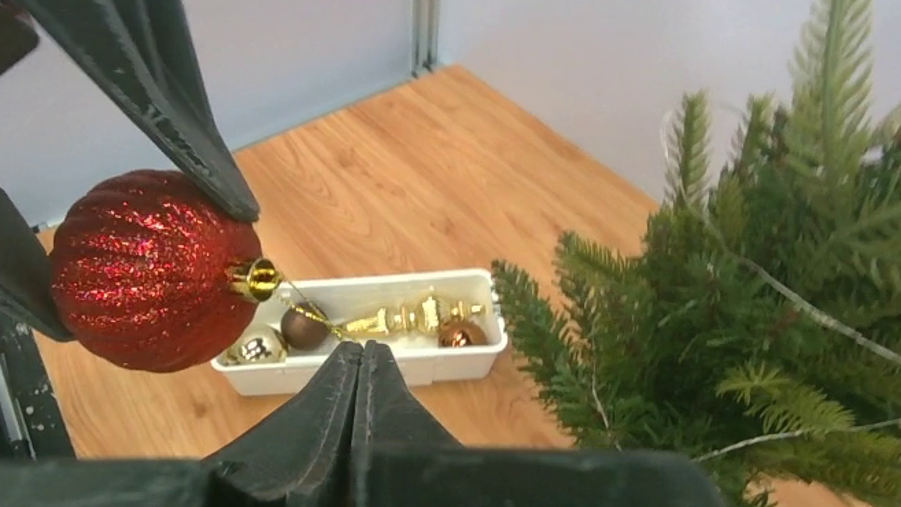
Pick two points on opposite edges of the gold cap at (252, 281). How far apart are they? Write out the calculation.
Real size ≈ 1.3 cm
Endpoints: (230, 289), (280, 272)
Size in the image = sqrt((280 - 230)^2 + (289 - 272)^2) = 53 px
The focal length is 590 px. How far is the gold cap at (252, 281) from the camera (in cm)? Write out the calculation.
Distance from the camera = focal length * real size / size in the image = 590 * 1.3 / 53 = 14.5 cm
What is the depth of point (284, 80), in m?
0.883
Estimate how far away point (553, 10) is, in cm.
73.7
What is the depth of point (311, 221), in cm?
73.0
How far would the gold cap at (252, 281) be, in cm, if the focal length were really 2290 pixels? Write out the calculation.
Distance from the camera = focal length * real size / size in the image = 2290 * 1.3 / 53 = 56.2 cm
